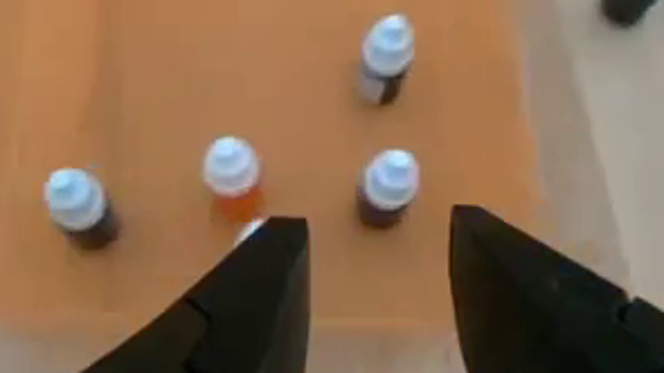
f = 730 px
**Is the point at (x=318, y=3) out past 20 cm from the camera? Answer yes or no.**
Yes.

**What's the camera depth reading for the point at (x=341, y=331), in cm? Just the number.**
25.6

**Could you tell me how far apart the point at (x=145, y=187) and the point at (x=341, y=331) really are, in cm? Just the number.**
8.8

